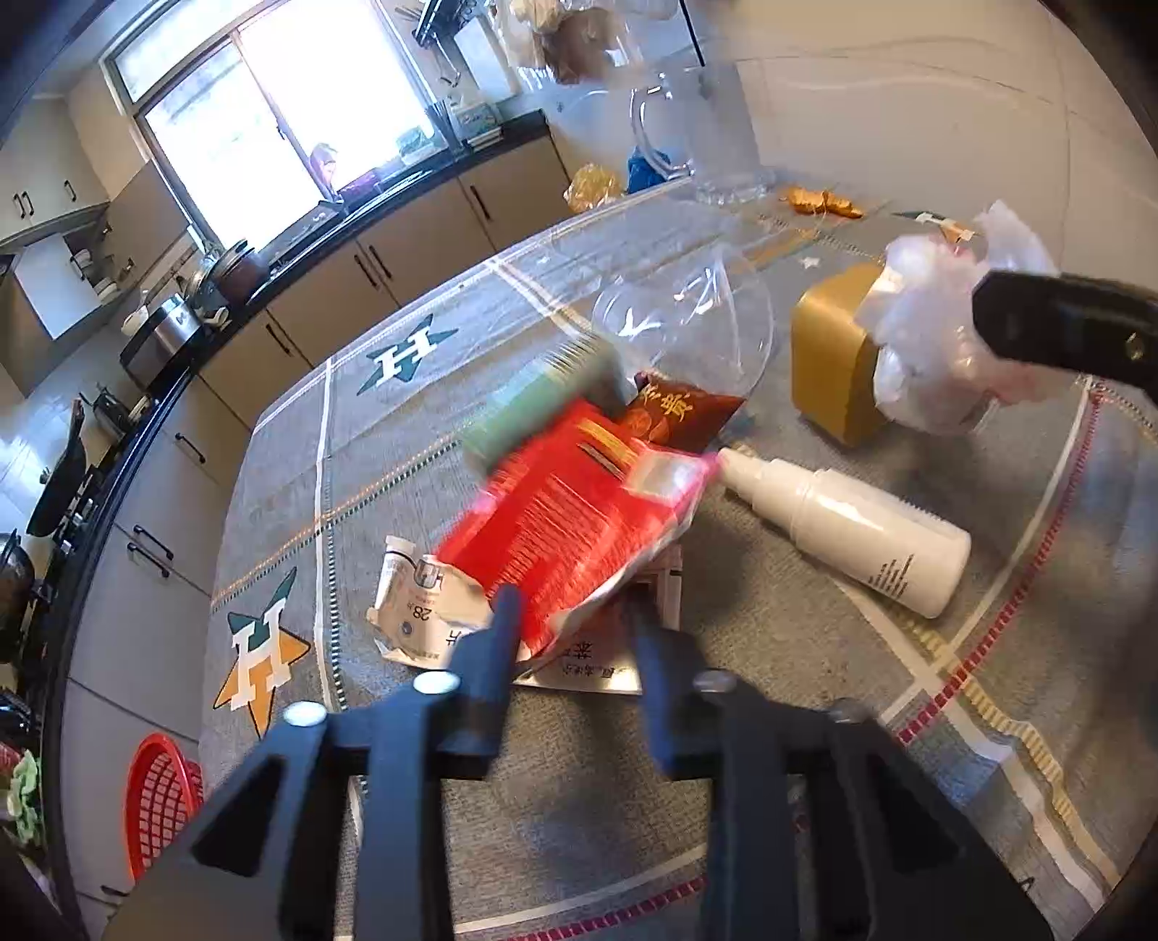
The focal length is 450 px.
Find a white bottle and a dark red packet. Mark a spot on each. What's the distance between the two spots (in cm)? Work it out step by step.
White bottle: pixel (847, 528), depth: about 11.7 cm
Dark red packet: pixel (680, 412), depth: about 16.6 cm
Gap in the image plane: about 5.9 cm
Depth gap = 16.6 - 11.7 = 4.9 cm
Straight-line distance = sqrt(gap in the image plane^2 + depth gap^2) = sqrt(5.9^2 + 4.9^2) = 7.7 cm
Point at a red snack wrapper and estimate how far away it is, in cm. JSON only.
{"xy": [573, 507], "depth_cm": 13.1}
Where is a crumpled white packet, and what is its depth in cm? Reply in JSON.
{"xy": [412, 592], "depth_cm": 16.5}
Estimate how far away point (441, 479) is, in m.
0.23
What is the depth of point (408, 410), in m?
0.30
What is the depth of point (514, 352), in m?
0.29
